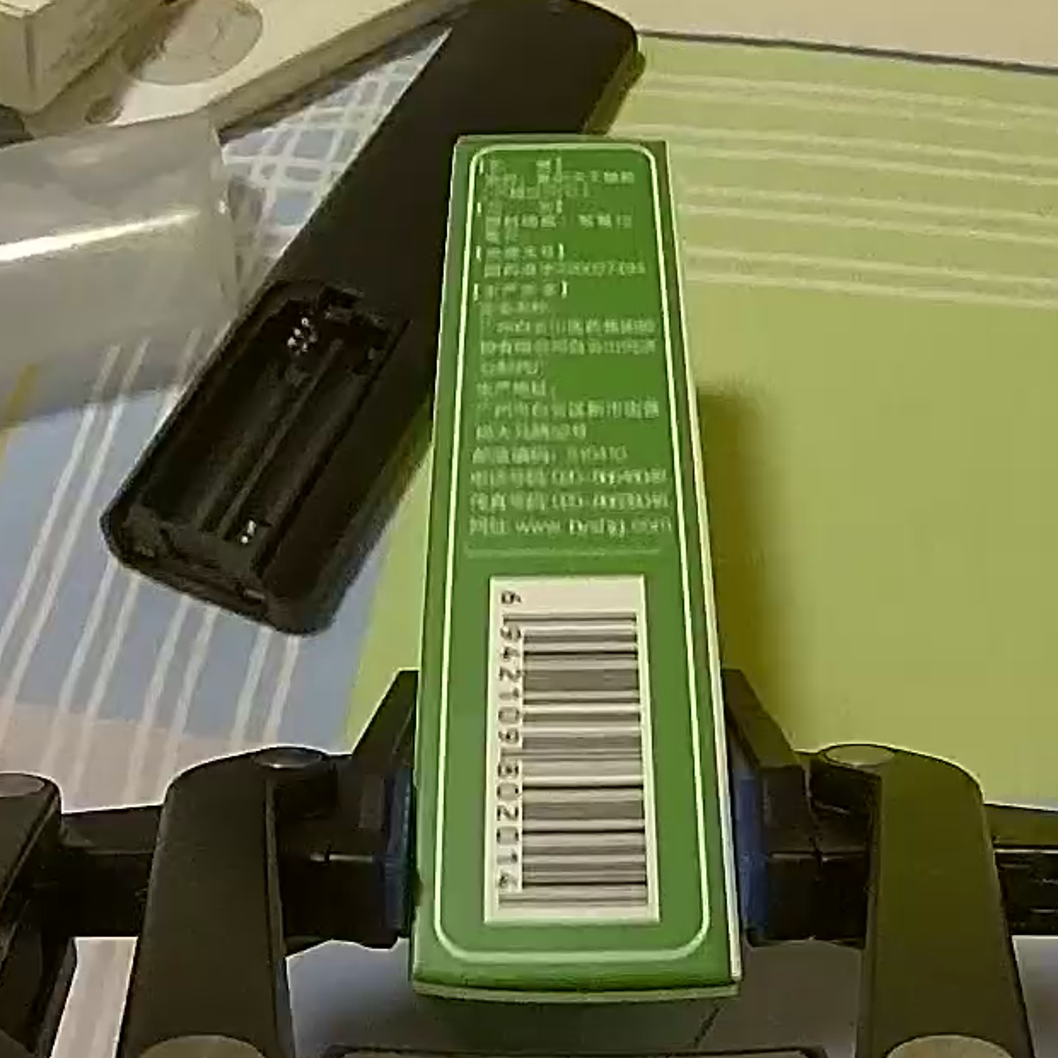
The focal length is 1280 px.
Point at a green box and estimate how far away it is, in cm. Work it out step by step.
Pixel: (572, 734)
Edge pixels: (429, 569), (709, 569)
Span in the image = 709 - 429 = 280 px
Actual span ~ 2.6 cm
Depth = focal length * actual span / span in the image = 1280 * 2.6 / 280 = 11.9 cm
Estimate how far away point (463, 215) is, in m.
0.150
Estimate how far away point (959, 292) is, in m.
0.233
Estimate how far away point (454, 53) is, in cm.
26.3
